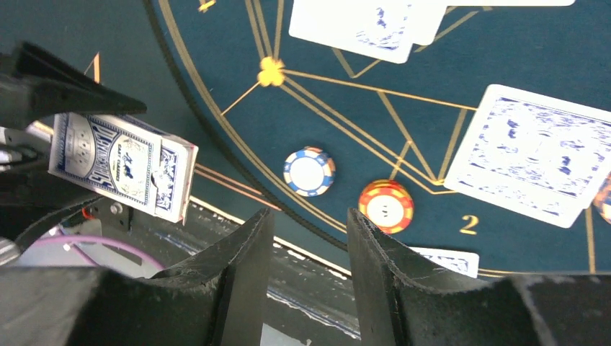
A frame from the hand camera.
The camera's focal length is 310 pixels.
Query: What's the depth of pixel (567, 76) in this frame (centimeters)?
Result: 19.0
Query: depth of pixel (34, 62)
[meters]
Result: 0.178
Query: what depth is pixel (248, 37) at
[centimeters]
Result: 25.0
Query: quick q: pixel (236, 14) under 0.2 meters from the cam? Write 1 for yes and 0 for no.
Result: 0
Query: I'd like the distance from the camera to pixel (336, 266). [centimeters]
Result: 30.8
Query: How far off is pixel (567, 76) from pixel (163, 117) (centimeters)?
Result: 32.8
